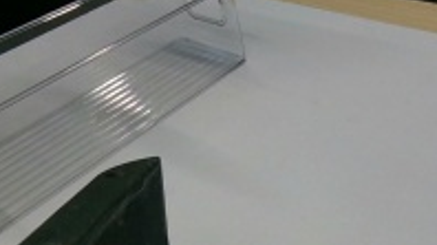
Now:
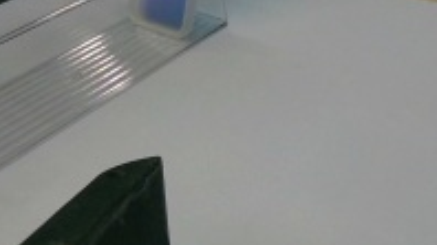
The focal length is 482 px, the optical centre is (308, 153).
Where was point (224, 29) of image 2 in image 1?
[242, 66]
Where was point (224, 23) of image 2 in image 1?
[242, 60]
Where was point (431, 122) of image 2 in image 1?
out of view
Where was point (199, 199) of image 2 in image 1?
[226, 239]
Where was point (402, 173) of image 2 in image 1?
[422, 210]
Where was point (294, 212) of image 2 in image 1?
out of view
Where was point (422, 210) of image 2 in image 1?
out of view
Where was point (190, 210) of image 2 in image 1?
out of view
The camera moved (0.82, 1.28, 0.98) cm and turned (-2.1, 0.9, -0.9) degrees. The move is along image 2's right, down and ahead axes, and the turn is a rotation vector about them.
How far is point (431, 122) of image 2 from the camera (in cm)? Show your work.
Match in image 1: out of view, so can't triangulate
Estimated depth ≈ 29.9 cm
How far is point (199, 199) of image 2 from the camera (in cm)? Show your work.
Match in image 1: (226, 239)
Lens distortion: small
With the camera's turn undone = (226, 239) rotated by (2.1, -0.9, 0.9) degrees = (217, 220)
Parallax in y = 220 - 199 = 21 px
Pixels from centre = 220 - 153 = 67 px
Depth = (focal length · move down - pixels from centre · move ahead) / parallax = (482 · 1.28 - 67 · 0.98) / 21 = (616.96 - 65.66) / 21 = 551.3 / 21 = 26.3 cm
